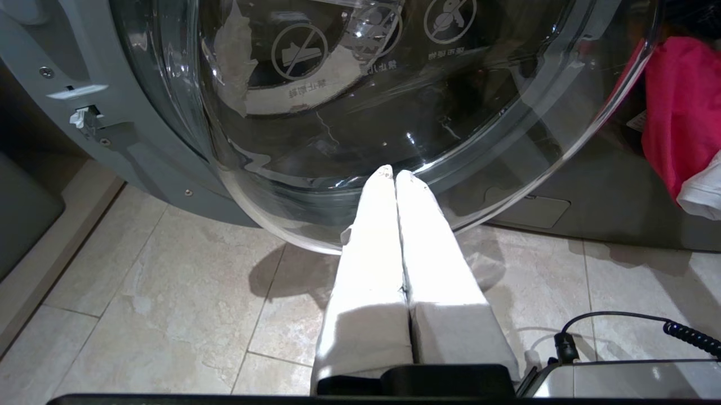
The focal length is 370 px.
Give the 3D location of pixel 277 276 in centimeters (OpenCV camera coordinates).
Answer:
(-19.0, 15.7, 85.0)

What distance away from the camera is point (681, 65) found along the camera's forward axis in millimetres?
498

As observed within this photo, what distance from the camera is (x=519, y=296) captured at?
2.595 ft

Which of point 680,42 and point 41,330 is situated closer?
point 680,42

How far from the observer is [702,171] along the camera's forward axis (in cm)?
52.6

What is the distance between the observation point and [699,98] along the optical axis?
19.61 inches

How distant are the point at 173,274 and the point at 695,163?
102.1 centimetres

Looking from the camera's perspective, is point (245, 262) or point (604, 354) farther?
point (245, 262)

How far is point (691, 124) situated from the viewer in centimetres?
50.9

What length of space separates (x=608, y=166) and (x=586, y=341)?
356 millimetres

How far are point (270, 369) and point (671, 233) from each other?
884mm

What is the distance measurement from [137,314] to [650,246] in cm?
117.3

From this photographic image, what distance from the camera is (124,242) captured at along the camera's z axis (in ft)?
3.06

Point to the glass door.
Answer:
(394,101)

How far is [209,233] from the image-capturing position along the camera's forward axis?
926 mm

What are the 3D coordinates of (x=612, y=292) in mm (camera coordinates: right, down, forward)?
(542, 180, 785)

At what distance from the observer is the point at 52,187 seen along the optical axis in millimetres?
1000

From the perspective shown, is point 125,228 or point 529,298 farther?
point 125,228
